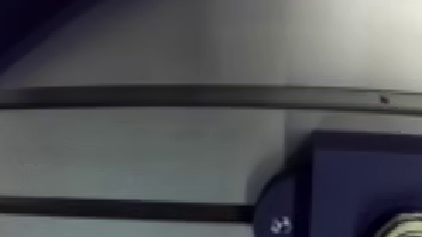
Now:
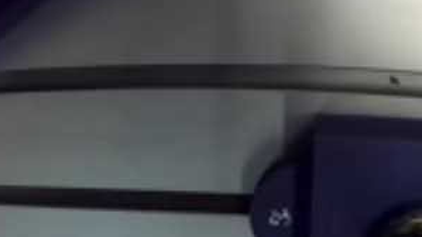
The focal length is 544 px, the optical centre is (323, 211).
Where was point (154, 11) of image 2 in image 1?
[165, 36]
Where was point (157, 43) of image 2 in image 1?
[167, 64]
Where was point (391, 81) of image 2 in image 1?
[381, 100]
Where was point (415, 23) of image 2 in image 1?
[403, 47]
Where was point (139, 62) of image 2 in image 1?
[150, 82]
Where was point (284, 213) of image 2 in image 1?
[285, 222]
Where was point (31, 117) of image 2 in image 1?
[47, 132]
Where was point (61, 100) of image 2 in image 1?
[76, 117]
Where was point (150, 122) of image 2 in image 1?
[160, 137]
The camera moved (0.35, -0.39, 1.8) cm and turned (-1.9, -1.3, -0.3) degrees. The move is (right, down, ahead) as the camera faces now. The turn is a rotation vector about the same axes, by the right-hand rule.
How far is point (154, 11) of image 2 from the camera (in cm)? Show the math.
Match in image 1: (165, 36)
Lens distortion: too large to triangulate
Depth by eye ~ 17.3 cm
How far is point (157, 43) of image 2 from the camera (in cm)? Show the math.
Match in image 1: (167, 64)
Lens distortion: too large to triangulate
Depth by eye ~ 17.8 cm
